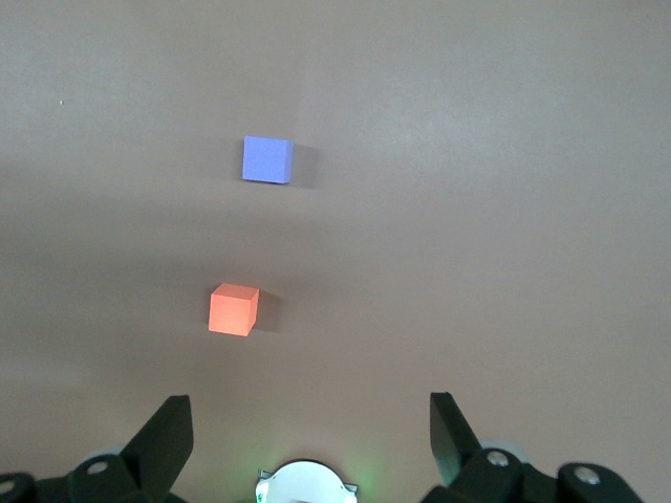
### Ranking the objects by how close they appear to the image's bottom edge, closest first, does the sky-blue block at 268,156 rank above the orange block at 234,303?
no

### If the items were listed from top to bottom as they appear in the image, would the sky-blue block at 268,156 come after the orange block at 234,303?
no

